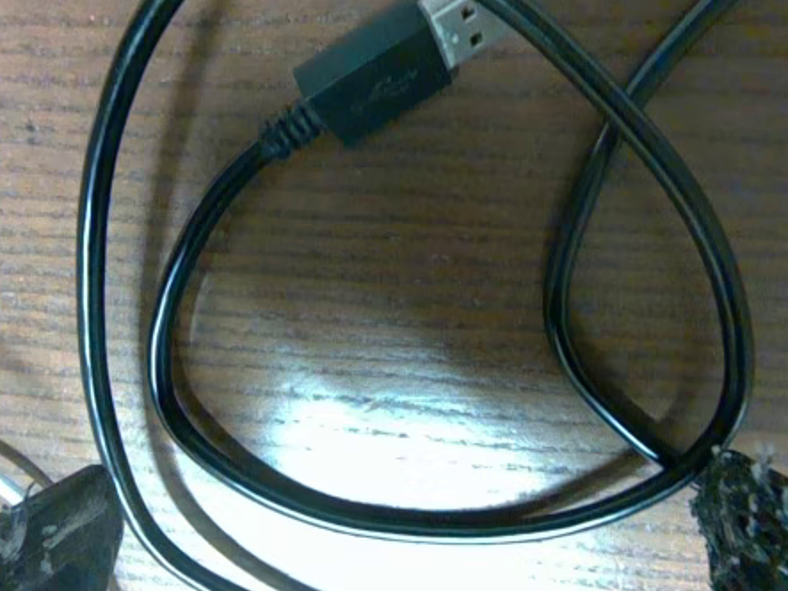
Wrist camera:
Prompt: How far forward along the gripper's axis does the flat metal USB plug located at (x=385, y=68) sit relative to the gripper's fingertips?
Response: That'd be 0.027 meters.

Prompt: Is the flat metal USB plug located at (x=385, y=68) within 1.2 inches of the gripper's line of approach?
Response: no

